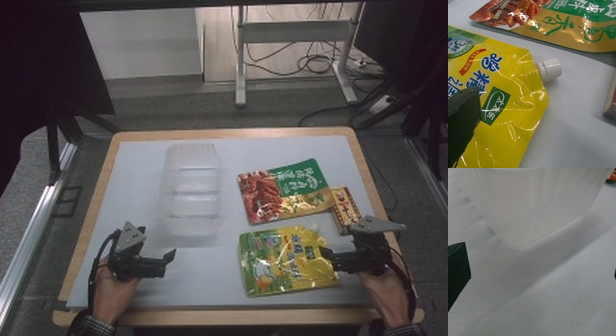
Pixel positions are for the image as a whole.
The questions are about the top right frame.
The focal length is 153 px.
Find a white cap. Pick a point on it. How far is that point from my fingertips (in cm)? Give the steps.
Where the fingertips would meet: pixel (547, 92), depth ~ 11.2 cm
White cap: pixel (549, 69), depth ~ 14.7 cm
Ahead = object depth - fingertip depth = 14.7 - 11.2 = 3.5 cm
Right of the fingertips ~ 0.4 cm
Down from the fingertips ~ -2.0 cm
Straight-line distance = sqrt(ahead**2 + right**2 + down**2) = sqrt(3.5**2 + 0.4**2 + (-2.0)**2) = 4.1 cm
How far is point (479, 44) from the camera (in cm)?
17.9
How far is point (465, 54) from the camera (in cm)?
16.1
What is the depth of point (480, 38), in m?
0.194
